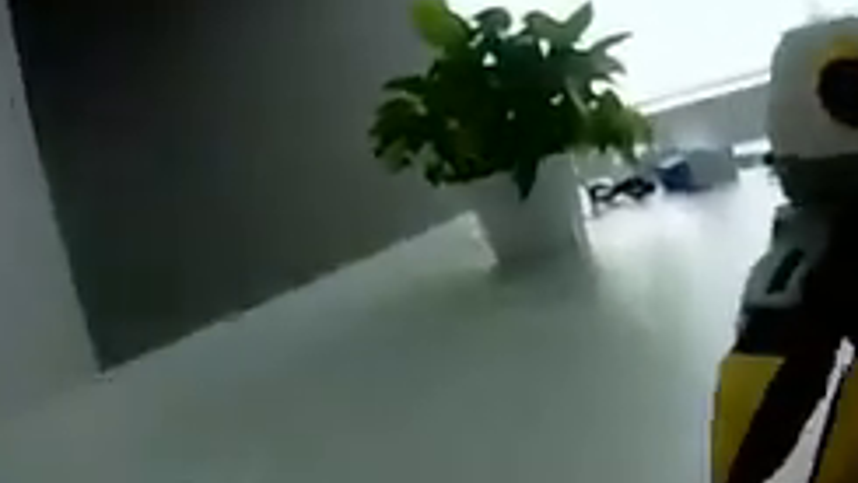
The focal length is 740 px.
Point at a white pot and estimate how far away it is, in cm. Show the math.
Position in the image: (534, 225)
Edges: (482, 226), (577, 202)
Size in pixels = √((577 − 482)² + (226 − 202)²) = 98 px
Real size ≈ 12.3 cm
Distance = focal length × real size ÷ size in pixels = 740 × 12.3 ÷ 98 = 92.9 cm
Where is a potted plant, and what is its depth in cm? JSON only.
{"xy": [513, 92], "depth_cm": 89.7}
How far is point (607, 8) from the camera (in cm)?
222.6
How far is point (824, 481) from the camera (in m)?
0.146
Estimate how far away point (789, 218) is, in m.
0.254
